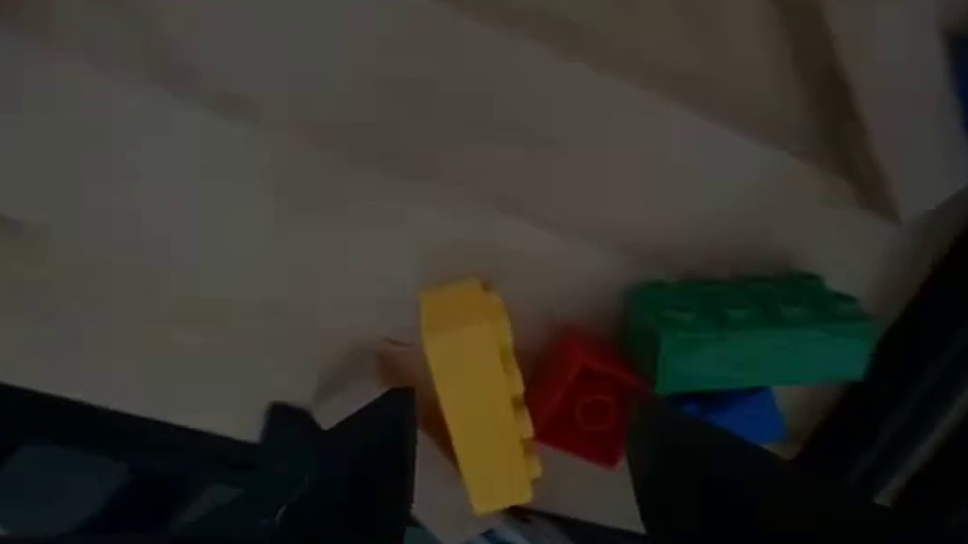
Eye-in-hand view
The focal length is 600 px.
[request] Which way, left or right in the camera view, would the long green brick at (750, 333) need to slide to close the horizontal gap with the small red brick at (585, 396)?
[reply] left
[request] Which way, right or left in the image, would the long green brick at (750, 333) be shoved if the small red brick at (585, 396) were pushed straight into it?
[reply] right
